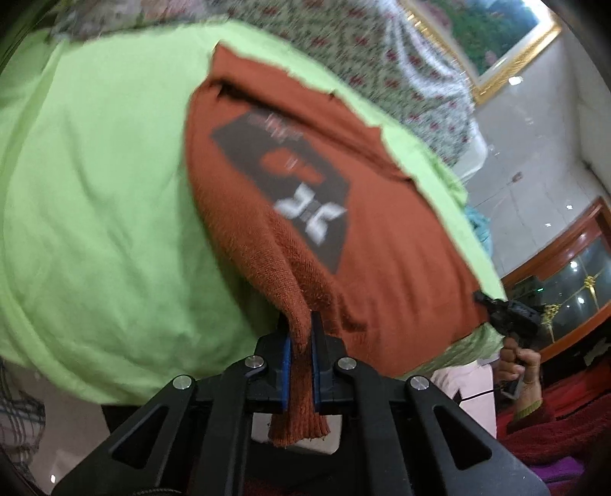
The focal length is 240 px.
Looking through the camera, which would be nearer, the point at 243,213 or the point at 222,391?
the point at 222,391

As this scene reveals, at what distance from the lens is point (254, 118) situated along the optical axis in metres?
0.232

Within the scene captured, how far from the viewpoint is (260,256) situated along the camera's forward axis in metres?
0.120

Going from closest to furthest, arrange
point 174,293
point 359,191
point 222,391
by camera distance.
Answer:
point 222,391, point 174,293, point 359,191

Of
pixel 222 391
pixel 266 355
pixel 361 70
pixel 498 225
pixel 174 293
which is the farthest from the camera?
pixel 498 225

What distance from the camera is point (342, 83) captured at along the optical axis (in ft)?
1.920

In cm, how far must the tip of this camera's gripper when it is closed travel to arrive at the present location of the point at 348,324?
4.5

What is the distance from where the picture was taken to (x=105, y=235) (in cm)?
9.1

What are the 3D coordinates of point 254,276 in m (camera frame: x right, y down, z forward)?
(-0.023, 0.010, 0.115)

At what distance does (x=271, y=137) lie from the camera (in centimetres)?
22.8

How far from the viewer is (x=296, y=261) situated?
14.3 cm

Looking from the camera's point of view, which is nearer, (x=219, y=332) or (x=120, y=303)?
(x=120, y=303)

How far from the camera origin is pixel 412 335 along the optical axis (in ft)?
0.658

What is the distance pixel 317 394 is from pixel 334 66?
2.609 ft

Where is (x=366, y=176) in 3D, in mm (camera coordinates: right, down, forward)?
(98, -121, 331)

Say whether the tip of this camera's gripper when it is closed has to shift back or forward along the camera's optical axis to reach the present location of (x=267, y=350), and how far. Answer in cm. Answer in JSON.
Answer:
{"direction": "back", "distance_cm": 4.4}

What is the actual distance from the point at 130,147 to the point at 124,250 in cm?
8.5

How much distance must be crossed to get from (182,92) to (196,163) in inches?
5.23

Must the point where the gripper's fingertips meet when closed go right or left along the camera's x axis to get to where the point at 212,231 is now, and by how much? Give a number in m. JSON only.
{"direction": "left", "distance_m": 0.052}

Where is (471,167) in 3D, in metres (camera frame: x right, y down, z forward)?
(0.876, -0.457, 0.912)

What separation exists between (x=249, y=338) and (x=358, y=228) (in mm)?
153

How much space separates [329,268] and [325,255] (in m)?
0.011

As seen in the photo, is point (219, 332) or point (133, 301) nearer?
point (133, 301)

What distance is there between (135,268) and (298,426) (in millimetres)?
108

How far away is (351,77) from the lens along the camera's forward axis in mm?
578

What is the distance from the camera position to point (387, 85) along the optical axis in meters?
0.594

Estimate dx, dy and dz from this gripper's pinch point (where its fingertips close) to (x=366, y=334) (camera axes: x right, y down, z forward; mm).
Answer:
(48, 24, 33)
